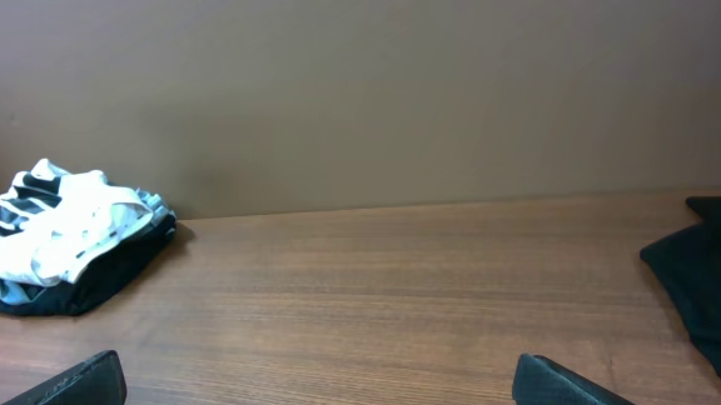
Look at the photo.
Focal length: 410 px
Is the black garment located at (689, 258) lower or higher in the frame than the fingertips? Higher.
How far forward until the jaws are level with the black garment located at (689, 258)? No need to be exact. 26 cm.
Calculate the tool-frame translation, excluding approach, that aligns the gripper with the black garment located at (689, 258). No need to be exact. Right by 34 cm / down by 12 cm.
